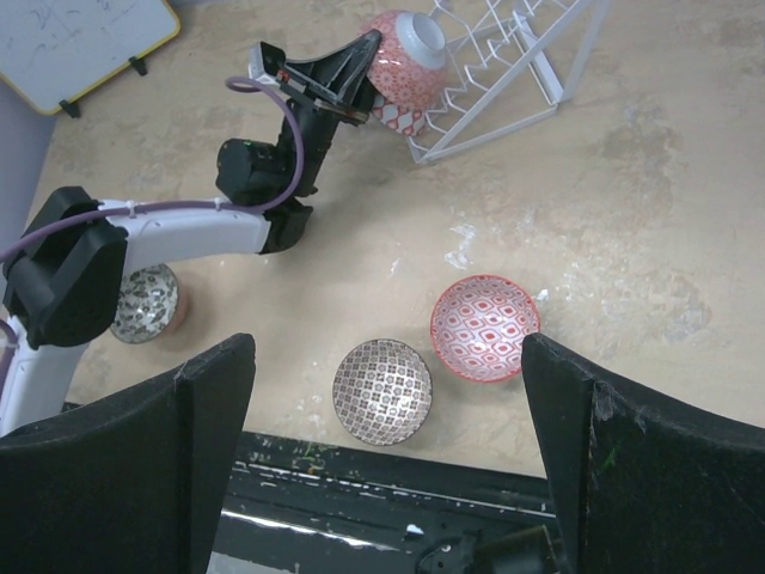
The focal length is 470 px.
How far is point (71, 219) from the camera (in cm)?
40.7
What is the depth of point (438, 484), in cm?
53.8
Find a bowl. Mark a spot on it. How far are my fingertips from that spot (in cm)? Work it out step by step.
Where the fingertips would meet: pixel (386, 343), depth ~ 15.0 cm
Bowl: pixel (484, 316), depth ~ 54.1 cm
Forward = object depth - fingertip depth = 54.1 - 15.0 = 39.1 cm
Right of the fingertips ~ 10.9 cm
Down from the fingertips ~ 1.1 cm
Total distance = sqrt(forward**2 + right**2 + down**2) = sqrt(39.1**2 + 10.9**2 + 1.1**2) = 40.6 cm
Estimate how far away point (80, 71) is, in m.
0.79
